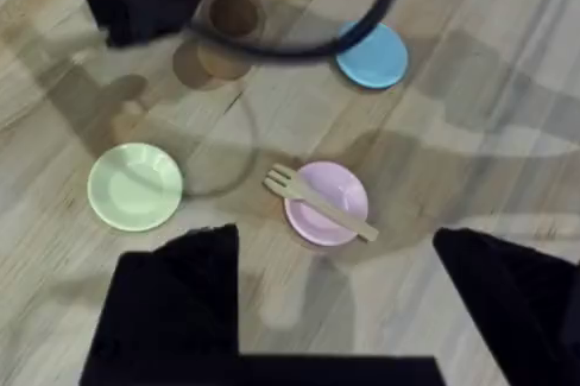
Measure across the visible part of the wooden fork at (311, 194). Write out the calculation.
Real span: about 10.0 cm
Edge pixels: (267, 172), (367, 223)
Span in the image = sqrt((367 - 267)^2 + (223 - 172)^2) = 112 px
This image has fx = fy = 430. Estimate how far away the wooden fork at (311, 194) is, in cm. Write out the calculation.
Depth = focal length * real span / span in the image = 430 * 10.0 / 112 = 38.4 cm
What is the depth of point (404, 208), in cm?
41.9
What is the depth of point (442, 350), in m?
0.388
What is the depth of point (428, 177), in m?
0.432
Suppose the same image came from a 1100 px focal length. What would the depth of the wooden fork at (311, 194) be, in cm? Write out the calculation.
Depth = focal length * real span / span in the image = 1100 * 10.0 / 112 = 98.2 cm
